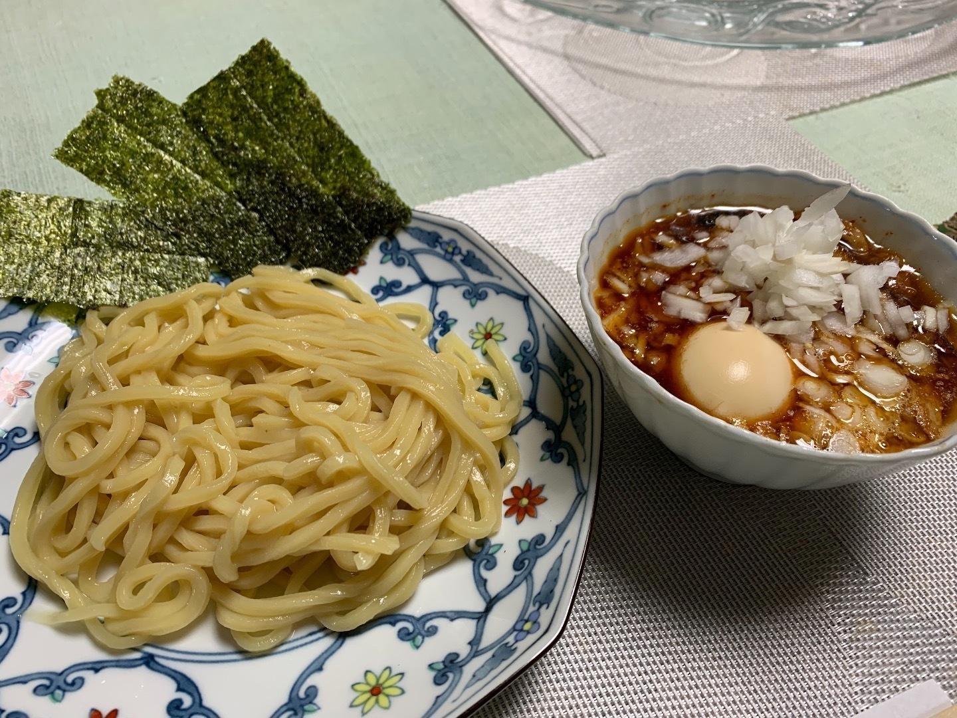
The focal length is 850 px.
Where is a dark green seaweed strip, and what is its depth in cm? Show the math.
Pixel: (169, 195)
Opposite edges: (73, 130), (278, 262)
Apparent span = √((278 − 73)² + (262 − 130)²) = 244 px
Physical span ≈ 9.9 cm
Depth = focal length × physical span / apparent span = 850 × 9.9 / 244 = 34.5 cm
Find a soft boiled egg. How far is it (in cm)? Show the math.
Pixel: (735, 371)
Opposite edges: (680, 352), (791, 393)
Apparent span = √((791 − 680)² + (393 − 352)²) = 118 px
Physical span ≈ 3.7 cm
Depth = focal length × physical span / apparent span = 850 × 3.7 / 118 = 26.7 cm
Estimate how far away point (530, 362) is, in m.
0.32
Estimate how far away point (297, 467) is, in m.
0.27
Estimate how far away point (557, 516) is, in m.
0.28
